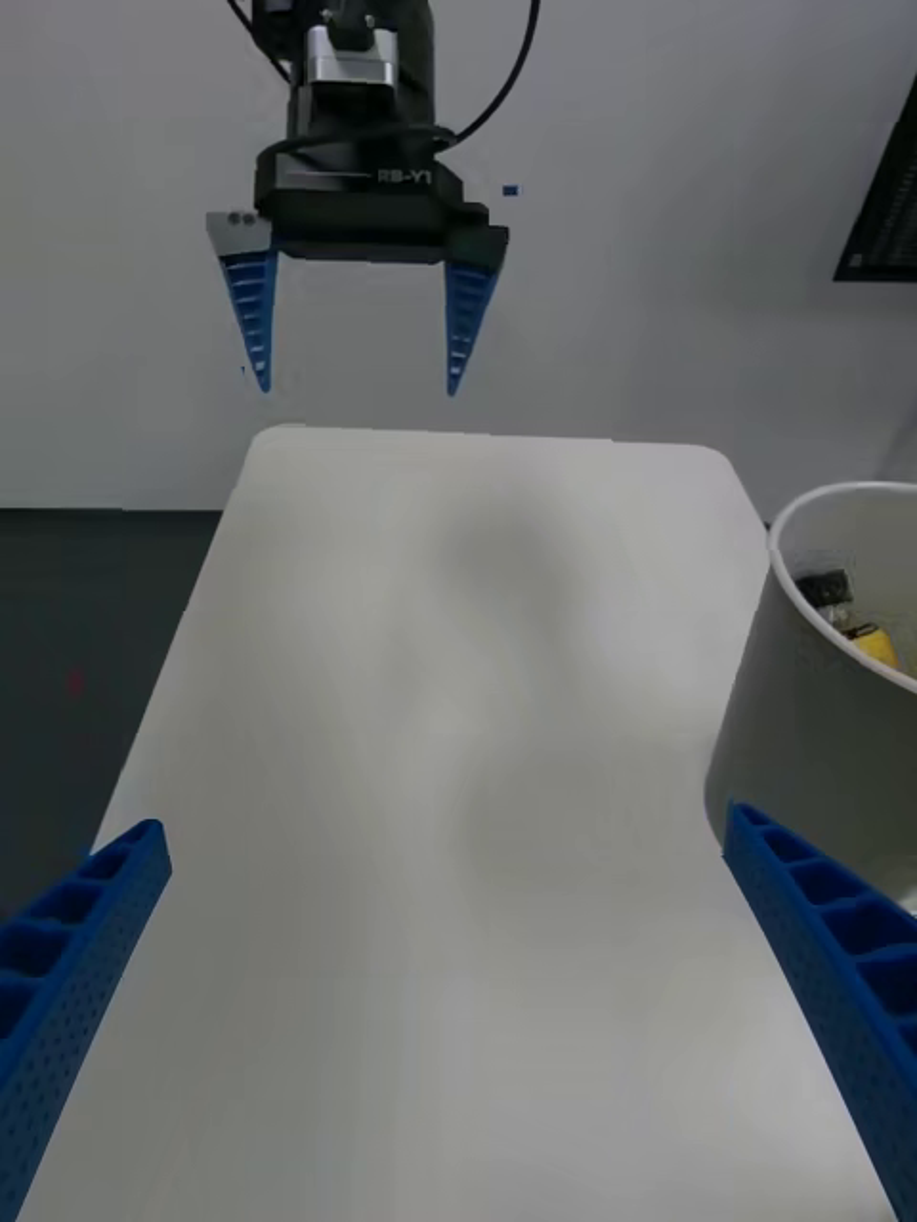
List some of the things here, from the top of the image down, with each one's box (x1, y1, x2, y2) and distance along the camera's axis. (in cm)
white bin: [707, 483, 917, 913]; 41.0 cm
black plastic object: [797, 569, 852, 609]; 49.2 cm
yellow object: [850, 626, 902, 670]; 48.1 cm

